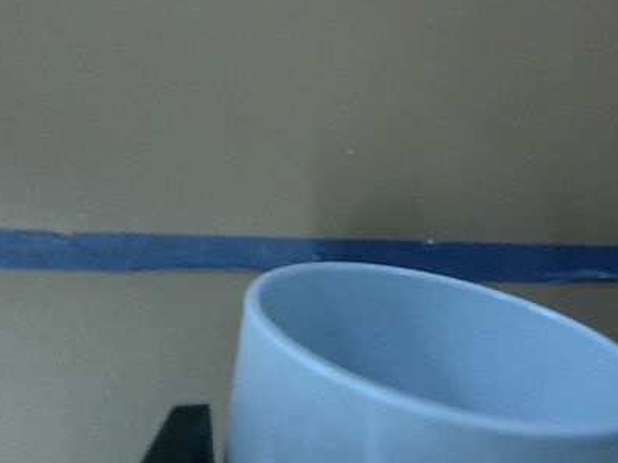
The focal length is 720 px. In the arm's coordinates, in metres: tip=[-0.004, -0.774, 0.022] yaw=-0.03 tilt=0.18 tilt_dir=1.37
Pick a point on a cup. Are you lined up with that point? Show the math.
Cup: pixel (407, 398)
Where the gripper would land: (430, 416)
Offset right in the image ≈ -0.007 m
Offset up in the image ≈ 0.016 m
Image right, in the arm's axes = (cos(yaw), sin(yaw)) = (cos(-0.03), sin(-0.03)) = (1.000, -0.030)
Image up, in the arm's axes = (-sin(yaw), cos(yaw)) = (0.030, 1.000)
Move = offset right × image right + offset up × image up = -0.007 × (1.000, -0.030) + 0.016 × (0.030, 1.000) = (-0.007, 0.016) m
Target = tip + move = (-0.004, -0.774) + (-0.007, 0.016) = (-0.011, -0.758) m
Length of the move = √((-0.007)² + 0.016²) = 0.017 m
Lined up (within 0.02 m)? 0.017 < 0.02, so yes
